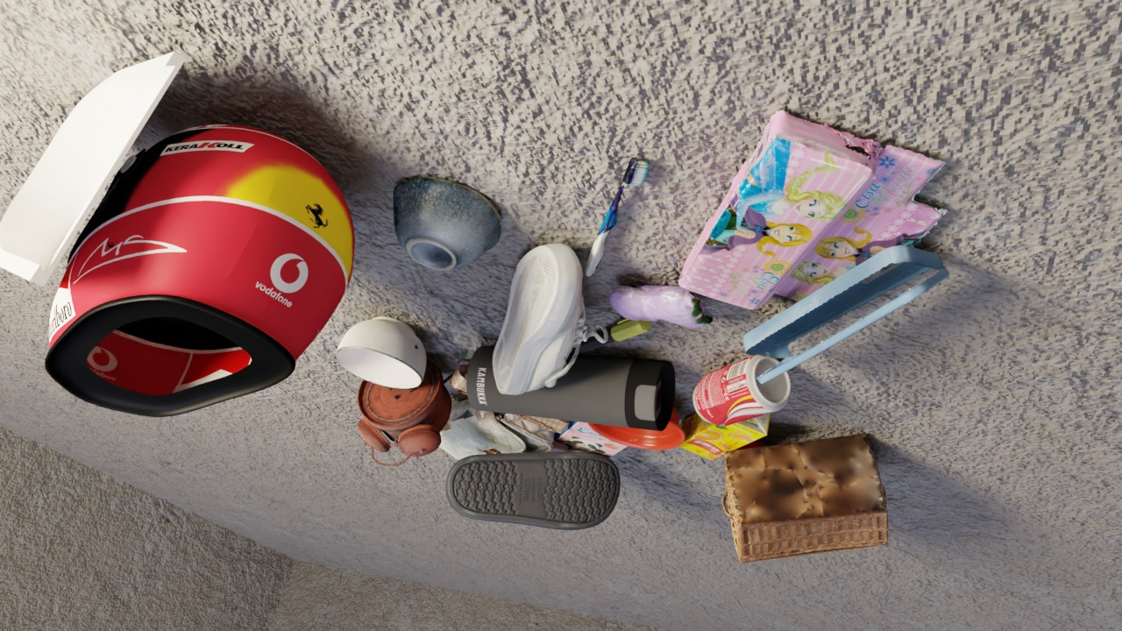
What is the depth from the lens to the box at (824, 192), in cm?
65.6
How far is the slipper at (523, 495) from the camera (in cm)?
116.2
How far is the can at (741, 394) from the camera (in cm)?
89.9
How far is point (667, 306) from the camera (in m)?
0.78
